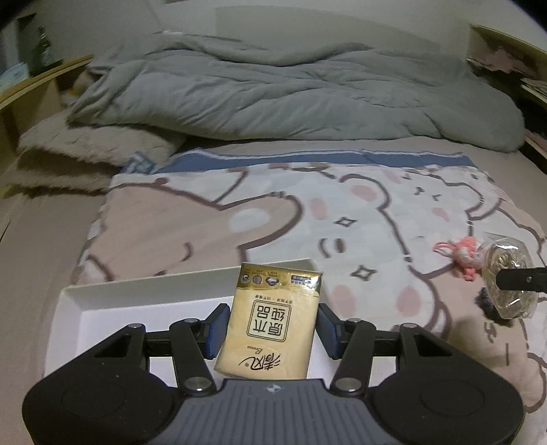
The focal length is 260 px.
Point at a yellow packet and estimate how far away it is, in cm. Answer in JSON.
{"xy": [268, 340], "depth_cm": 13.6}
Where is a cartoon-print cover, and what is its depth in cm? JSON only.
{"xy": [369, 220], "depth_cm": 40.1}
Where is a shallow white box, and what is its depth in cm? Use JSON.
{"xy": [90, 313], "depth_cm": 26.7}
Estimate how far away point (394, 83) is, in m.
0.67
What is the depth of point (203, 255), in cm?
35.8
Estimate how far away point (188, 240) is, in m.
0.37
